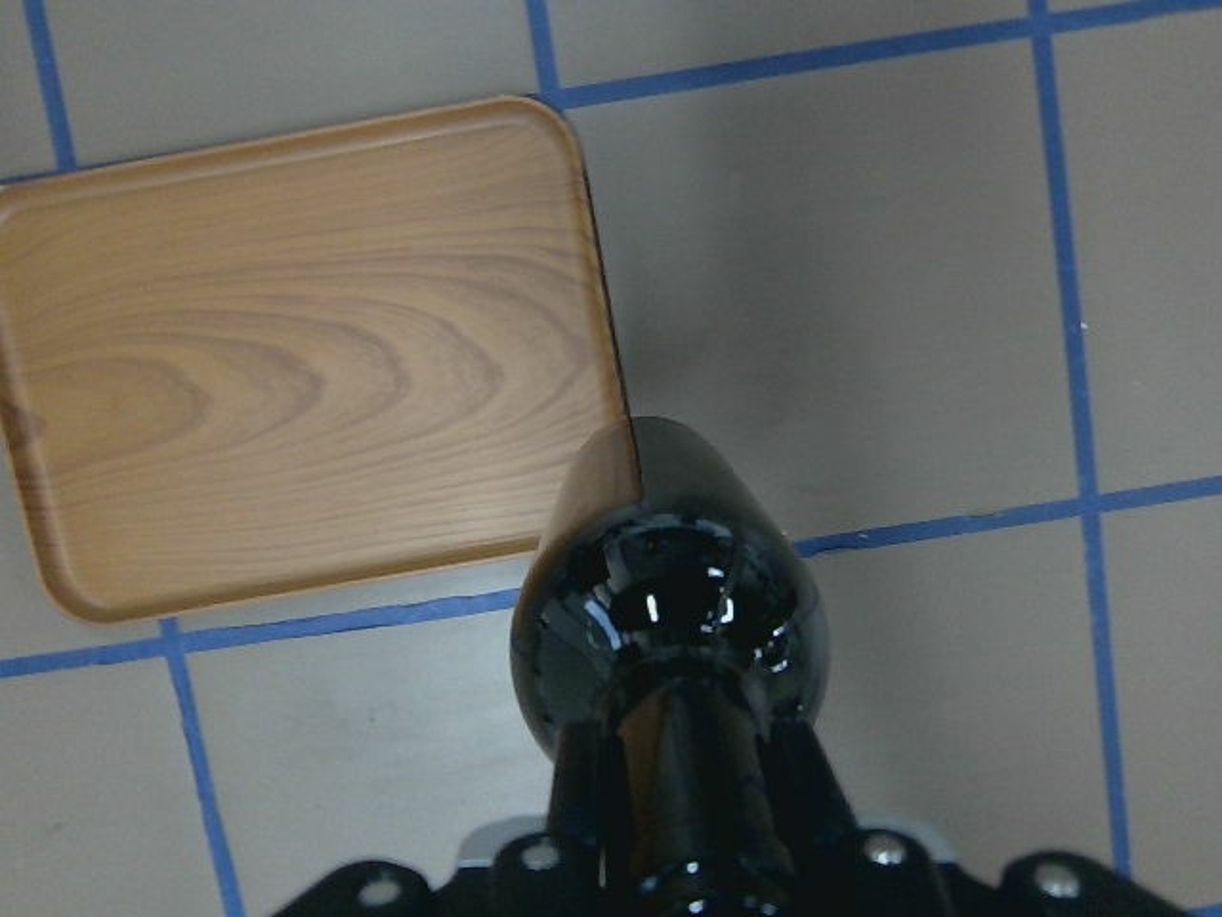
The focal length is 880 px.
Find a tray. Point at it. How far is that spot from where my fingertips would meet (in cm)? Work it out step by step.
Where the fingertips would meet: at (684, 778), depth ≈ 16.0 cm
Tray: at (308, 362), depth ≈ 44.4 cm
Forward = object depth − fingertip depth = 44.4 − 16.0 = 28.4 cm
Right of the fingertips ≈ -16.8 cm
Down from the fingertips ≈ -10.6 cm
Straight-line distance = √(forward² + right² + down²) = √(28.4² + (-16.8)² + (-10.6)²) = 34.7 cm
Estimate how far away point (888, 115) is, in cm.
43.5
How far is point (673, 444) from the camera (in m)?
0.284
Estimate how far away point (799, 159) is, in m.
0.437
